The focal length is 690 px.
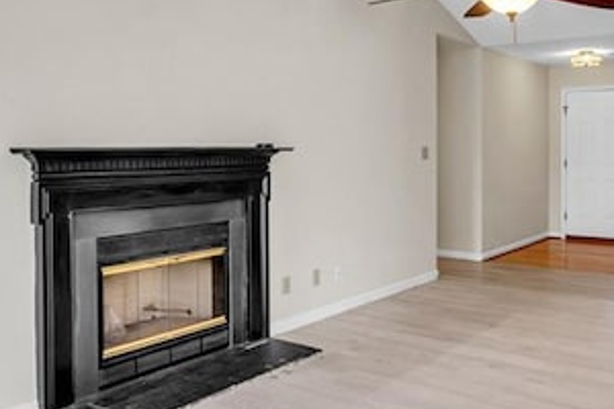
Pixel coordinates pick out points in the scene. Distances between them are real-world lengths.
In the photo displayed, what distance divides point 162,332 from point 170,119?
47.0 inches

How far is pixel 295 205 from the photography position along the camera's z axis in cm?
473

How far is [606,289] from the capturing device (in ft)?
18.6

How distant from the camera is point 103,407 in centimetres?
352

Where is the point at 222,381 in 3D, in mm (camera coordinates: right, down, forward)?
(-430, 926, 3810)

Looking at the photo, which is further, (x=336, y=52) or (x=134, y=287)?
(x=336, y=52)

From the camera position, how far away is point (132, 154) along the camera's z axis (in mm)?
3594

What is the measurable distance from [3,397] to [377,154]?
9.96 ft

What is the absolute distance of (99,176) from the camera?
3.52m

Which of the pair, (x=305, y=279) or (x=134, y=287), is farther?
(x=305, y=279)

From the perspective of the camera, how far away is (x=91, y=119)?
3.59 metres

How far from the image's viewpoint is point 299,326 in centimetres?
478

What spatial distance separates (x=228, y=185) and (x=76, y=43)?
117 cm

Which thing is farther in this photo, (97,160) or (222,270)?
(222,270)

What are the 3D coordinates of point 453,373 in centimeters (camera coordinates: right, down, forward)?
(82, 93, 382)

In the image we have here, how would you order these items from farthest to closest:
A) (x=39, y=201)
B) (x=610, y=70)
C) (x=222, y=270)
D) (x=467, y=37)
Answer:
(x=610, y=70), (x=467, y=37), (x=222, y=270), (x=39, y=201)

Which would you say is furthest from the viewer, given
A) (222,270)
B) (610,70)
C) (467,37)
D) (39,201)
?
(610,70)

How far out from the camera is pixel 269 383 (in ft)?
12.4

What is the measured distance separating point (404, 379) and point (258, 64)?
212 centimetres

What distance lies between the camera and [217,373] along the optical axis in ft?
12.9

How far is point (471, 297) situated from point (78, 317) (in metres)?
3.13

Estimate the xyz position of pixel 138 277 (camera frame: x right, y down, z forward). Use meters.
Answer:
(-0.90, 0.39, 3.95)

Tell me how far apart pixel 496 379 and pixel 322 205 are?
1.79 metres
